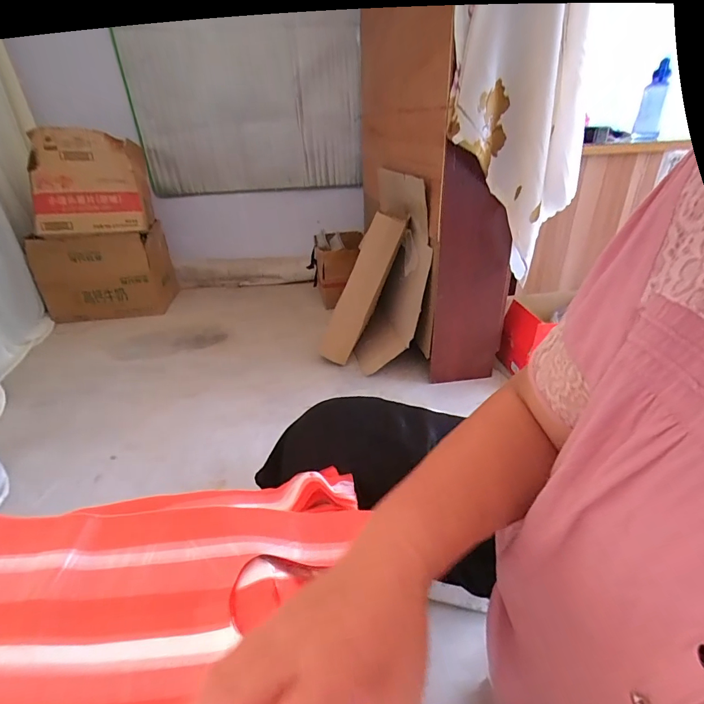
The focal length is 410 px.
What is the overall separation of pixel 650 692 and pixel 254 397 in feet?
4.340

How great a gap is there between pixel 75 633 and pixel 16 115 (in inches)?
93.32

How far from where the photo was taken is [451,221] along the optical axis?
1201 mm

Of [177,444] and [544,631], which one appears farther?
[177,444]

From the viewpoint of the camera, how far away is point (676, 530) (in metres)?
0.209

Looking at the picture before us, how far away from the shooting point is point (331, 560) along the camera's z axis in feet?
1.193

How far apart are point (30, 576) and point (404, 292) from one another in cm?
126.7

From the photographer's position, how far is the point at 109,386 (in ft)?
5.142

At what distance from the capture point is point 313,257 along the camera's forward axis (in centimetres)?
215.4

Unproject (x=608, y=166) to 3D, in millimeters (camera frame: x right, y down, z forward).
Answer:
(828, -599, 1307)

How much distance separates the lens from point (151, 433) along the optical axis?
1276 mm

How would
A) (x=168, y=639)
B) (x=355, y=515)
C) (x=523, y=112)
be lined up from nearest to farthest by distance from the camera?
(x=168, y=639)
(x=355, y=515)
(x=523, y=112)

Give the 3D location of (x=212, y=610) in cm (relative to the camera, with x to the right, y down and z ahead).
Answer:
(-11.1, 20.5, 32.2)

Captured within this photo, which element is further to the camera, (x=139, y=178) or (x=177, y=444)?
(x=139, y=178)

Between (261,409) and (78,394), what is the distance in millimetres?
747

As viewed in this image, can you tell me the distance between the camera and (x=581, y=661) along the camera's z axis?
27.3 centimetres

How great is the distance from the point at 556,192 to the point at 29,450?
1.683m

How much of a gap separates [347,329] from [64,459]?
3.608 ft

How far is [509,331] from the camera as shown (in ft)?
5.012

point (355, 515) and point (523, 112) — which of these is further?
point (523, 112)

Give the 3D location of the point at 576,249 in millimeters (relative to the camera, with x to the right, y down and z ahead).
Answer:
(821, -375, 1481)

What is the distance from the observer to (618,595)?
0.238m

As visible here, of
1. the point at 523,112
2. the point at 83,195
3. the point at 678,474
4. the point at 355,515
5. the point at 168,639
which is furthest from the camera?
the point at 83,195
